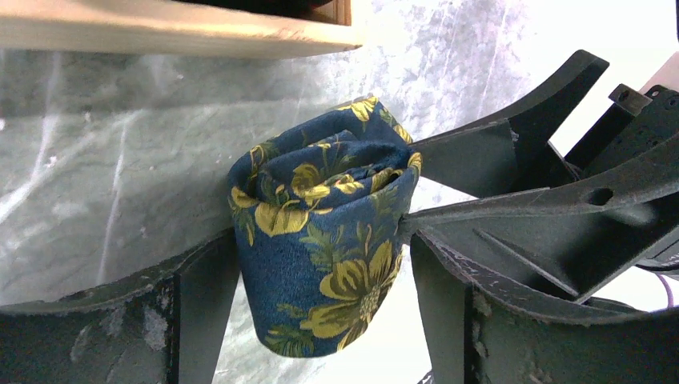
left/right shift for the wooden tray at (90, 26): left 42 mm
